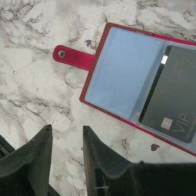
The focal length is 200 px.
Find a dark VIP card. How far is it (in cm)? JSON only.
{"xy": [185, 94], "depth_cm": 19.1}
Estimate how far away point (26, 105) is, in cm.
32.3
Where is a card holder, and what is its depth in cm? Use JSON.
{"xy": [119, 77], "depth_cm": 22.9}
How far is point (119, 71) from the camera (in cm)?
22.8
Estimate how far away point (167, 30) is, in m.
0.211
